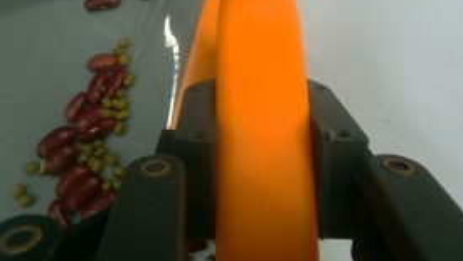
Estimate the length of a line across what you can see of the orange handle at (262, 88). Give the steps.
Real span ≈ 2.1 cm
Edge pixels: (218, 90), (305, 87)
Span in the image = √((305 - 218)² + (90 - 87)²) = 87 px
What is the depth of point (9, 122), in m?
0.16
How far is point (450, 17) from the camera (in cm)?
16.9
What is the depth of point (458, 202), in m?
0.14
